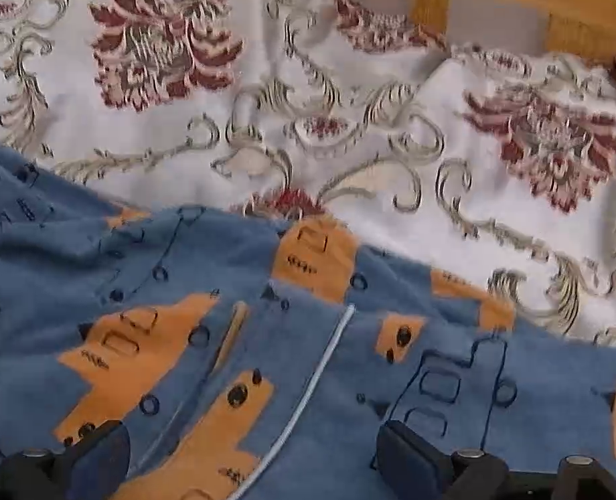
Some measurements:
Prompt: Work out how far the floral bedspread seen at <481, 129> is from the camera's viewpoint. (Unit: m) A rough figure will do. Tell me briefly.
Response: Measured from the camera, the floral bedspread seen at <481, 129> is 0.39 metres away.

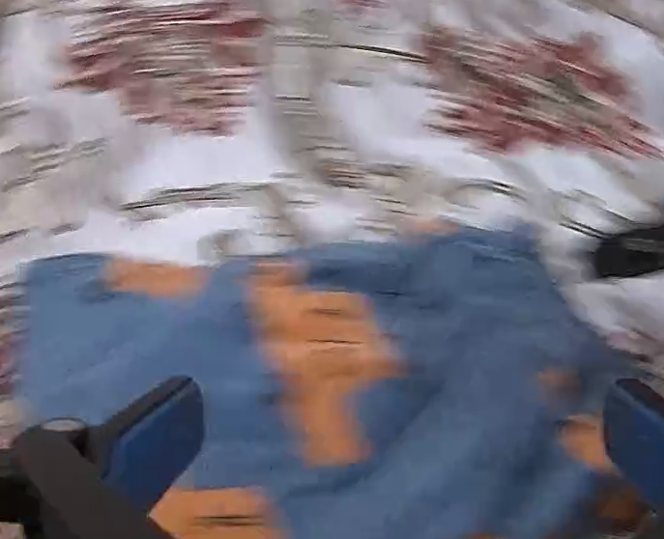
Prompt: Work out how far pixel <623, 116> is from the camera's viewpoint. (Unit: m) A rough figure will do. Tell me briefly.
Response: Measured from the camera, pixel <623, 116> is 0.44 metres away.

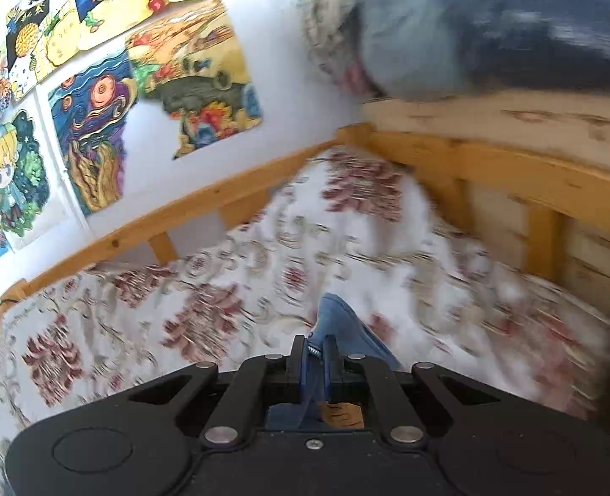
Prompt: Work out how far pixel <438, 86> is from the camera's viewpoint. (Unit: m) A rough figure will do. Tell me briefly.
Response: Measured from the camera, pixel <438, 86> is 0.35 metres away.

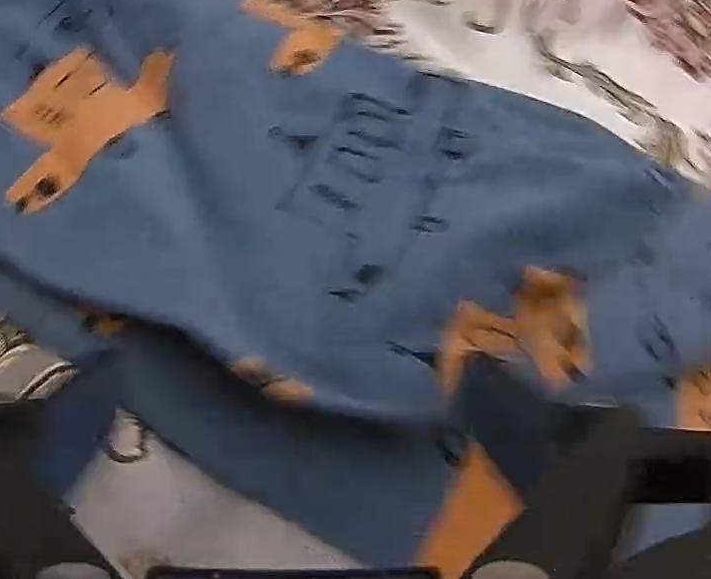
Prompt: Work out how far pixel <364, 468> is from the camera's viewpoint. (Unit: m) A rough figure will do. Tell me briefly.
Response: Measured from the camera, pixel <364, 468> is 0.17 metres away.

